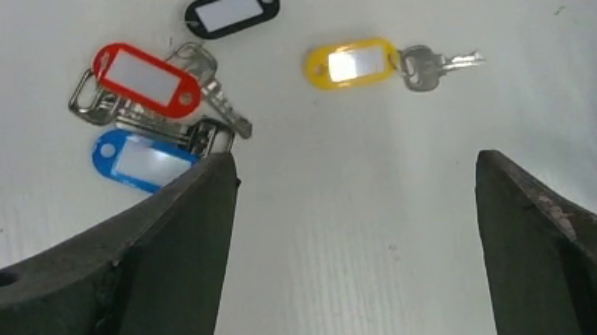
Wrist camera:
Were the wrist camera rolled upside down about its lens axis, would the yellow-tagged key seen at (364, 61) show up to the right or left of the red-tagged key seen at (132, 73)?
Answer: left
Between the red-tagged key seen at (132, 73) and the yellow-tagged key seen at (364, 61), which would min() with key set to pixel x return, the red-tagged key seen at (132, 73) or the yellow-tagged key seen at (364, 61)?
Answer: the red-tagged key
